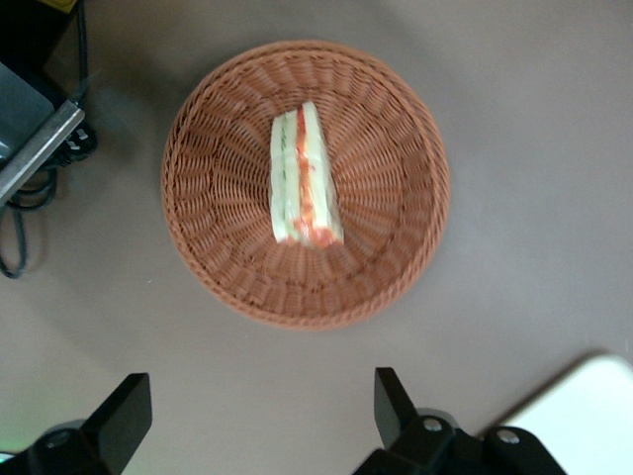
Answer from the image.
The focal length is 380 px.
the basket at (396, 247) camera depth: 42.7 cm
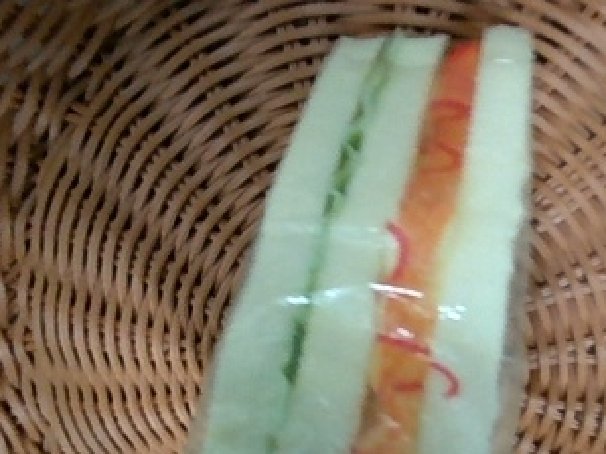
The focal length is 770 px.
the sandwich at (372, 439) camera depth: 12.1 cm
